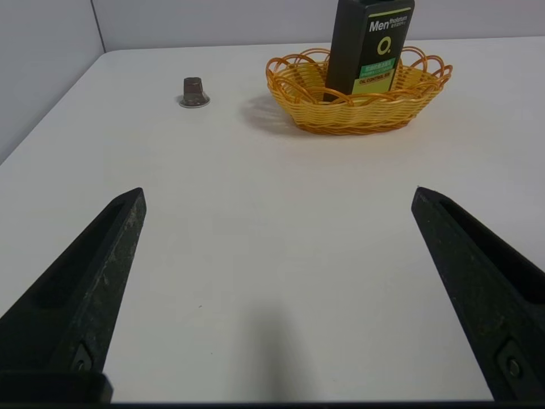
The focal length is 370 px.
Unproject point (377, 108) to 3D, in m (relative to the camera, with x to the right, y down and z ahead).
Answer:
(0.098, -0.090, 0.353)

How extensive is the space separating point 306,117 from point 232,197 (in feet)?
0.403

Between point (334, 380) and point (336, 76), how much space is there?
11.21 inches

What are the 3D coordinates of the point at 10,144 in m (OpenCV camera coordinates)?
(-0.277, -0.064, 0.367)

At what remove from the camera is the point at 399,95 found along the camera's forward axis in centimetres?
35.5

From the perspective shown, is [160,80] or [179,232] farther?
[160,80]

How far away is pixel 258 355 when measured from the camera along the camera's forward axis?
19.6 centimetres

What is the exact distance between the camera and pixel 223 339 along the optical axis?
20.3 cm

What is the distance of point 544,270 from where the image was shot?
247mm

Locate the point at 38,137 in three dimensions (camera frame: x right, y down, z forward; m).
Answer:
(-0.252, -0.073, 0.376)

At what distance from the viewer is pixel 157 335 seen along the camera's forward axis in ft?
0.668

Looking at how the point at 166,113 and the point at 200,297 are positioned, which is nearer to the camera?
the point at 200,297

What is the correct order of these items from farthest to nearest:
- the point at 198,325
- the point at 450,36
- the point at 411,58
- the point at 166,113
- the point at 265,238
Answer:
the point at 450,36 > the point at 411,58 > the point at 166,113 > the point at 265,238 > the point at 198,325

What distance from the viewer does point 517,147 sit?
1.191 ft

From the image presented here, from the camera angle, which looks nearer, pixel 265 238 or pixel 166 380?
pixel 166 380

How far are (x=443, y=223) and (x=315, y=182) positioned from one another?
0.690ft

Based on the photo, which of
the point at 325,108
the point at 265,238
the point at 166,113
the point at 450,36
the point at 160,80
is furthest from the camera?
the point at 450,36

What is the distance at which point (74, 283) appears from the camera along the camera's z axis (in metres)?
0.079

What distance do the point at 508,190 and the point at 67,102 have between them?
19.12 inches

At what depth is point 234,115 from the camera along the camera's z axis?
413 millimetres

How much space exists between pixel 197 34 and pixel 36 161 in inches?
14.04

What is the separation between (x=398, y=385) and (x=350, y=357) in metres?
0.026

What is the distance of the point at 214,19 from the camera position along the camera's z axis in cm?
57.5
